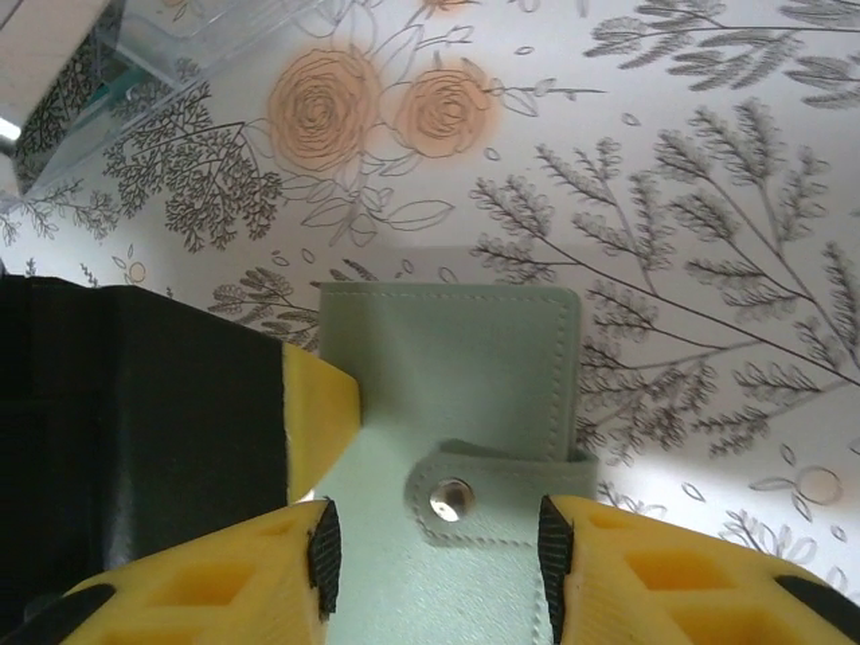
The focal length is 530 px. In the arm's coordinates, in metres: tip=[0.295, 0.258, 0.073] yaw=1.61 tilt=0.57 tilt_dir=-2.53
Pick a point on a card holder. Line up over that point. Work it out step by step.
Card holder: at (457, 350)
Where the gripper would land: (489, 470)
Offset right in the image ≈ -0.007 m
Offset up in the image ≈ 0.030 m
Image right, in the arm's axes = (cos(yaw), sin(yaw)) = (cos(1.61), sin(1.61)) = (-0.039, 0.999)
Image up, in the arm's axes = (-sin(yaw), cos(yaw)) = (-0.999, -0.039)
Move = offset right · image right + offset up · image up = -0.007 · (-0.039, 0.999) + 0.030 · (-0.999, -0.039) = (-0.030, -0.008) m
Goal = tip + move = (0.295, 0.258) + (-0.030, -0.008) = (0.265, 0.250) m
Distance to move = √((-0.030)² + (-0.008)²) = 0.031 m
Lined up before the move (within 0.02 m)? 0.031 ≥ 0.02, so no
